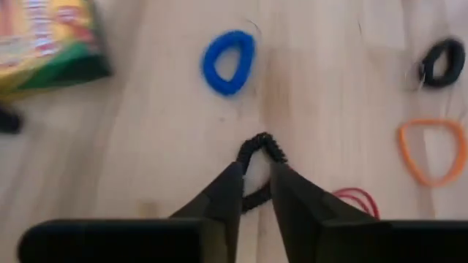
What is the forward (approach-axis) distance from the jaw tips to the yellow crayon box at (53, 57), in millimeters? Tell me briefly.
Roughly 62 mm ahead of the tips.

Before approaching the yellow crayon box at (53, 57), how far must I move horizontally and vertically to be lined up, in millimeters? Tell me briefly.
Correction is 128 mm to the left and 50 mm up.

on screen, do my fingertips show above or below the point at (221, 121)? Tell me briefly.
The fingertips appear below the point at (221, 121) in the picture.

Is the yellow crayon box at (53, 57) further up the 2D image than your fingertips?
Yes.

